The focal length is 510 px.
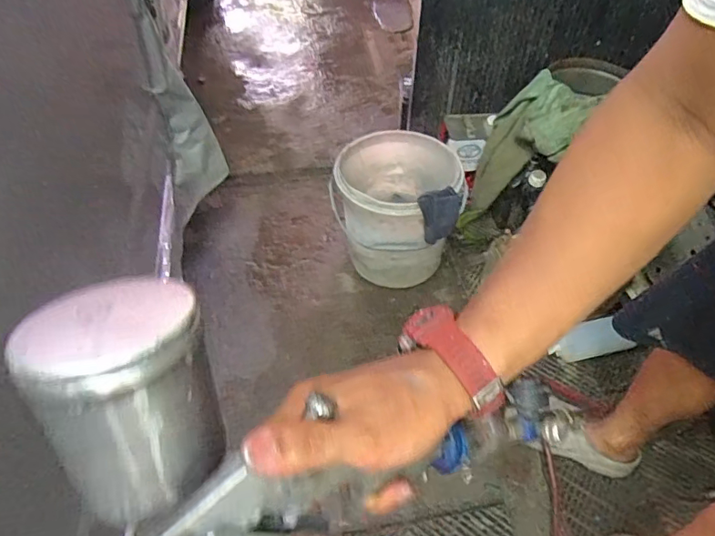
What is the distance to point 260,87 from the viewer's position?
1.739 m

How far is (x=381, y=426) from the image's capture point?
275 mm

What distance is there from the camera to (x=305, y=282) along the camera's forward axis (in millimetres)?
1320

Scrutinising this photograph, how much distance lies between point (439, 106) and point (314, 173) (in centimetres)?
42.2

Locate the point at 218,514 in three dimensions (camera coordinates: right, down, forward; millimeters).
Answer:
(-64, 116, 256)

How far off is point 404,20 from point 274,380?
163.5 centimetres

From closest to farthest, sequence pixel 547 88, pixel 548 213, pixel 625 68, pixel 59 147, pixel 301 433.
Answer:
pixel 301 433
pixel 548 213
pixel 547 88
pixel 625 68
pixel 59 147

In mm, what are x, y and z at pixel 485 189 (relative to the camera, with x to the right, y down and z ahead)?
(341, -207, 1310)

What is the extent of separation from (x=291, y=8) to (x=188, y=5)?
381 mm

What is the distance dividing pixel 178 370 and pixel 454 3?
44.92 inches

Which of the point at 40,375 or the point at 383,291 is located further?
the point at 383,291

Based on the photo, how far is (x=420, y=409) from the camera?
0.287 m

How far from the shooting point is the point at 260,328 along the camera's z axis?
123.6 centimetres

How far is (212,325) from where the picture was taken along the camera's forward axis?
1.226m

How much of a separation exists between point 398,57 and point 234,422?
4.750 feet

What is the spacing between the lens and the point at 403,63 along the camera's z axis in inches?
75.28

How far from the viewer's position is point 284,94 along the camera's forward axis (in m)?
1.717

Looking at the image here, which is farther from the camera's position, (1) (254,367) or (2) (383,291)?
(2) (383,291)

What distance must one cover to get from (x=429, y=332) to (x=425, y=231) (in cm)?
77.8

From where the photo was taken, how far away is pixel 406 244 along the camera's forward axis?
3.827ft

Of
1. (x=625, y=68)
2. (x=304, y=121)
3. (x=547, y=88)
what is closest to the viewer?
(x=547, y=88)

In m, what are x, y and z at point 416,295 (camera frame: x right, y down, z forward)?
(0.159, 0.069, 1.326)

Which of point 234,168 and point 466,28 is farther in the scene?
point 234,168
